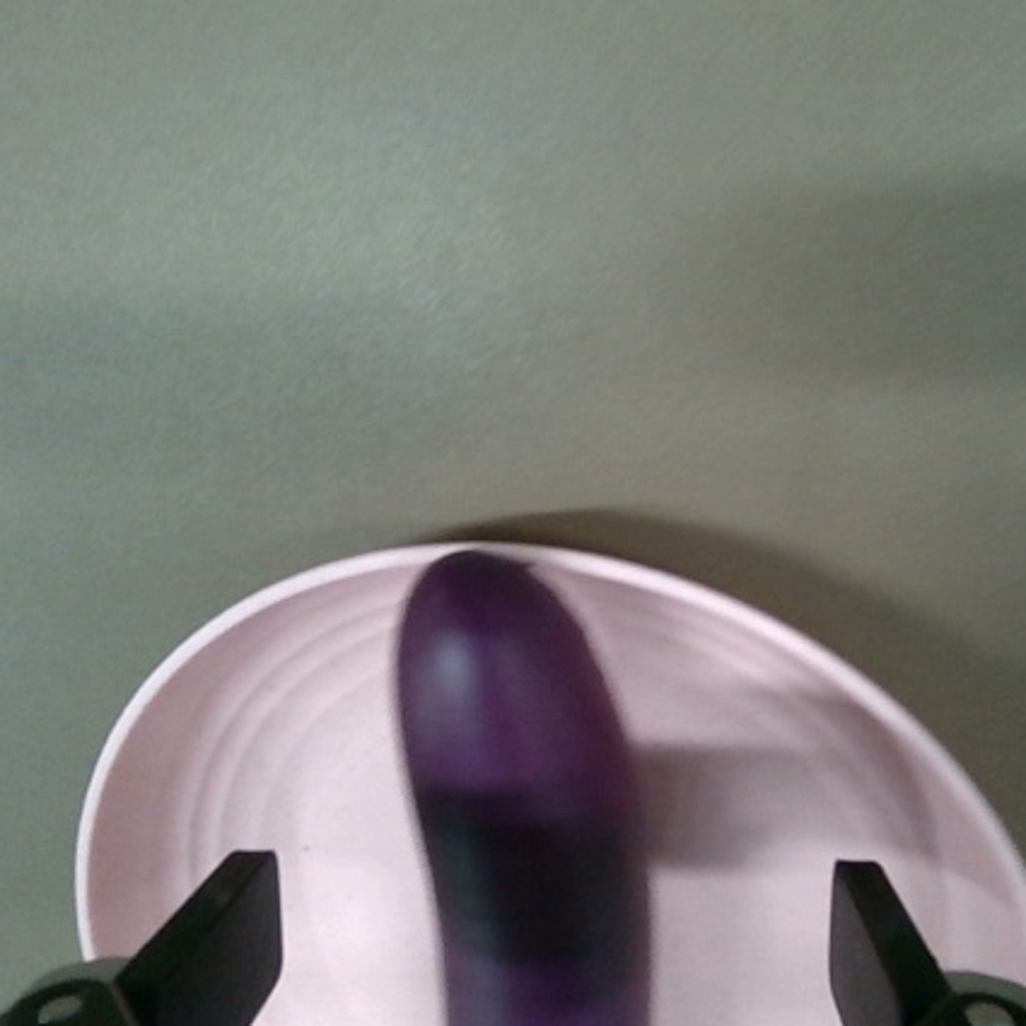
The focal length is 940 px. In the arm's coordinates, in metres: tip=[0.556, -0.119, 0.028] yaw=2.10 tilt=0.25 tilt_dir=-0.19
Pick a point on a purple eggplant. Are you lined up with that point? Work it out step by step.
Purple eggplant: pixel (513, 841)
Spot straight below the gripper: (557, 914)
Gap right in the image ≈ -0.001 m
Gap up in the image ≈ 0.028 m
Image right, in the arm's axes = (cos(yaw), sin(yaw)) = (cos(2.10), sin(2.10)) = (-0.505, 0.863)
Image up, in the arm's axes = (-sin(yaw), cos(yaw)) = (-0.863, -0.505)
Move = gap right × image right + gap up × image up = -0.001 × (-0.505, 0.863) + 0.028 × (-0.863, -0.505) = (-0.024, -0.015) m
Target = tip + move = (0.556, -0.119) + (-0.024, -0.015) = (0.532, -0.134) m
Length of the move = √((-0.024)² + (-0.015)²) = 0.028 m
Lined up (within 0.02 m)? 0.028 ≥ 0.02, so no
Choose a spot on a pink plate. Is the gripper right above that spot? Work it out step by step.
Pink plate: pixel (802, 744)
Spot straight below the gripper: (557, 914)
Gap right in the image ≈ 0.041 m
Gap up in the image ≈ 0.027 m
Image right, in the arm's axes = (cos(yaw), sin(yaw)) = (cos(2.10), sin(2.10)) = (-0.505, 0.863)
Image up, in the arm's axes = (-sin(yaw), cos(yaw)) = (-0.863, -0.505)
Move = gap right × image right + gap up × image up = 0.041 × (-0.505, 0.863) + 0.027 × (-0.863, -0.505) = (-0.044, 0.022) m
Target = tip + move = (0.556, -0.119) + (-0.044, 0.022) = (0.512, -0.097) m
Length of the move = √((-0.044)² + 0.022²) = 0.049 m
Lined up (within 0.02 m)? 0.049 ≥ 0.02, so no
